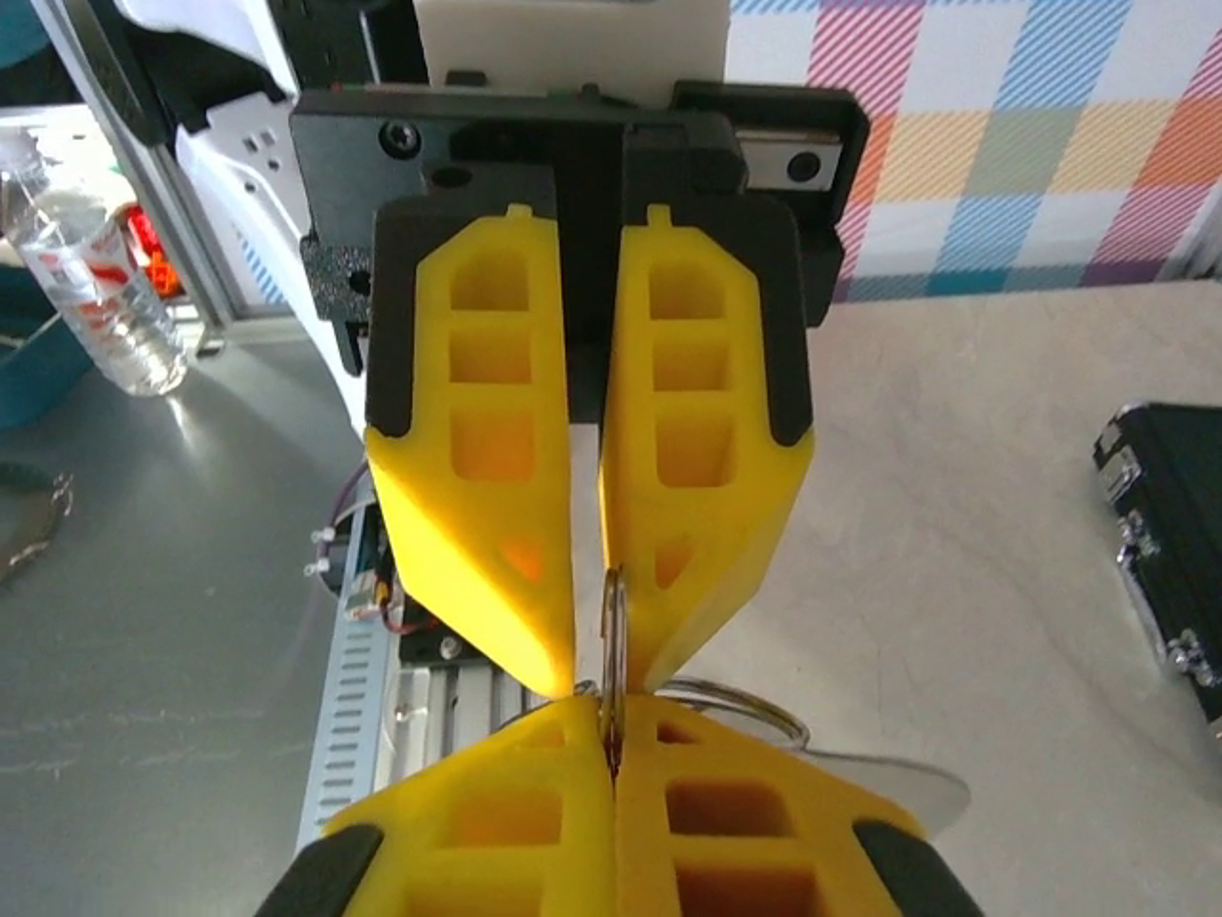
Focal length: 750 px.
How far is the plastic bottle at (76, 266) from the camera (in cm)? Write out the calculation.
True size ≈ 7.1 cm
Endpoints: (44, 289), (121, 235)
Size in the image = √((121 - 44)² + (289 - 235)²) = 94 px
Distance from the camera = focal length · true size / size in the image = 750 · 7.1 / 94 = 56.6 cm
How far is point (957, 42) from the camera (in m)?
0.620
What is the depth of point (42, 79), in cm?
103.8
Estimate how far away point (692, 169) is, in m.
0.115
